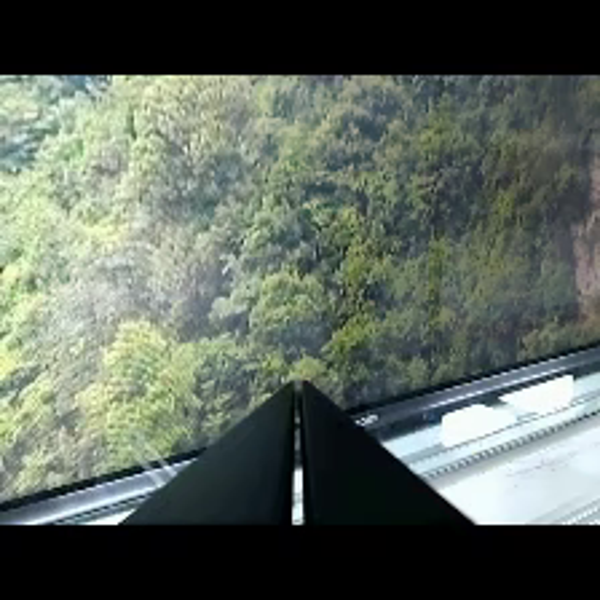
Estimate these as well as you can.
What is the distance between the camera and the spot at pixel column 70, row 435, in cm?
32.2 centimeters.

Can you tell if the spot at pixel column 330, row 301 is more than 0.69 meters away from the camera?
No.

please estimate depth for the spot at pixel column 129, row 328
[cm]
32.8 centimeters.

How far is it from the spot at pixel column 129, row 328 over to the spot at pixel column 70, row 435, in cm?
6.1 centimeters.

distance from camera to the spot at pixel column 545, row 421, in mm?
529 millimeters.

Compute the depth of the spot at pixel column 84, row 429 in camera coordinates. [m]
0.325 meters.

